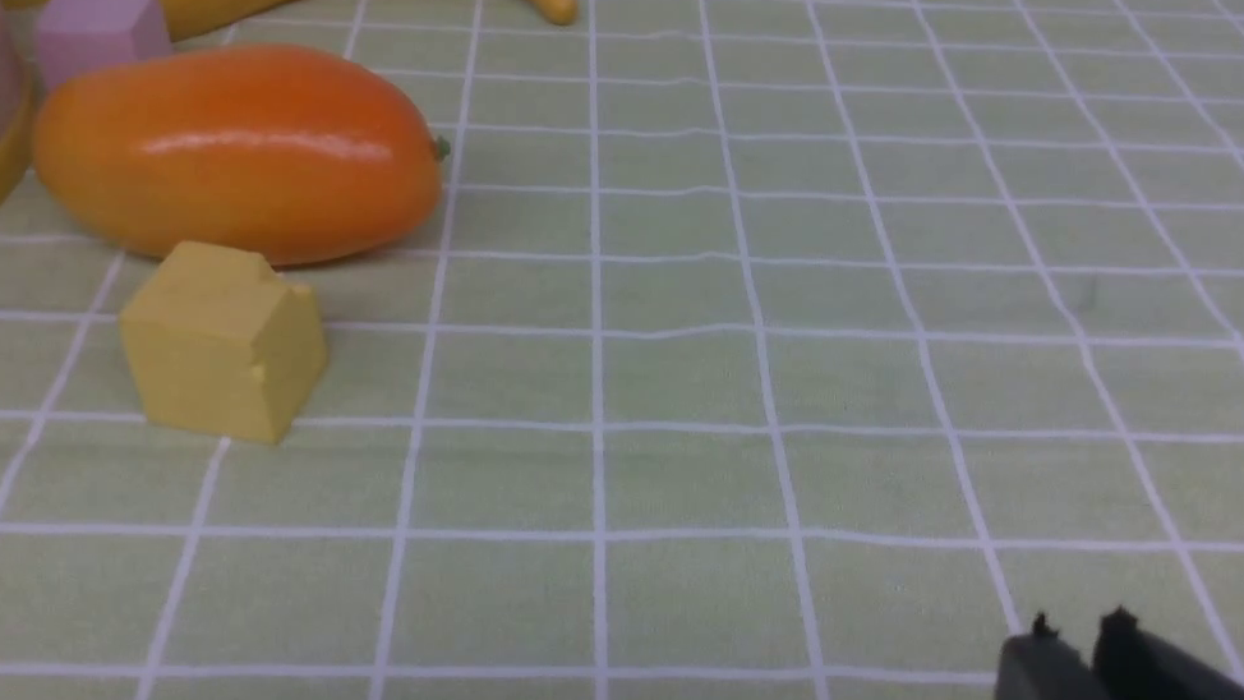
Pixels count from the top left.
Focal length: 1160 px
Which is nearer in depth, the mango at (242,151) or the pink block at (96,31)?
Pretty sure it's the mango.
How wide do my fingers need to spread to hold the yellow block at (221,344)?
My estimate is 5 centimeters.
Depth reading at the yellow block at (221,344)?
Estimated at 28 centimeters.
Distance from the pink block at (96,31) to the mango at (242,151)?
approx 11 centimeters
